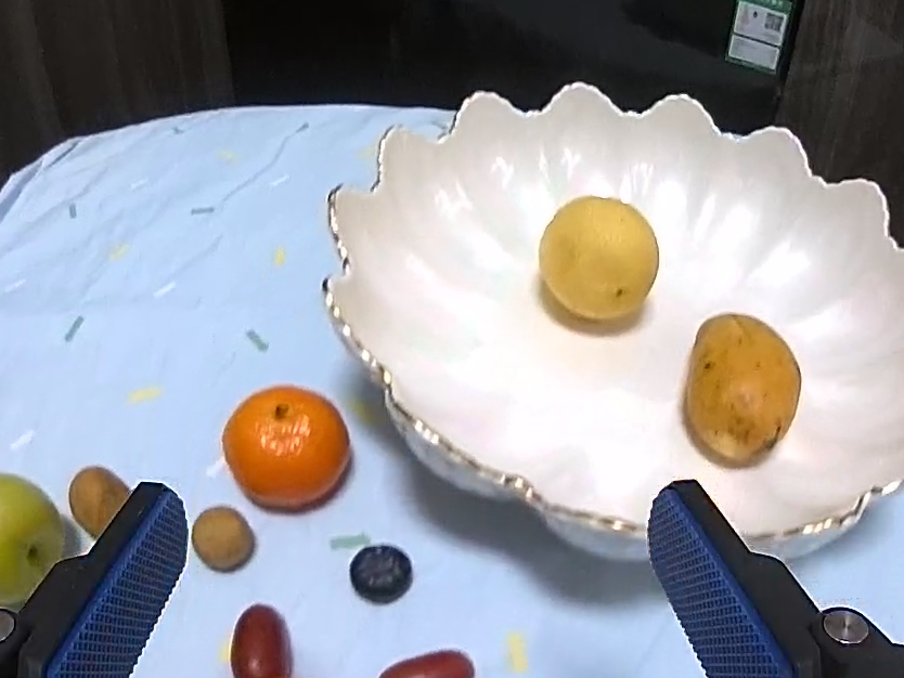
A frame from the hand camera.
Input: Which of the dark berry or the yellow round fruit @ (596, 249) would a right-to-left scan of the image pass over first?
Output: the yellow round fruit
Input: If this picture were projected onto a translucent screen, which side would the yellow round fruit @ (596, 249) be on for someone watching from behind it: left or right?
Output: left
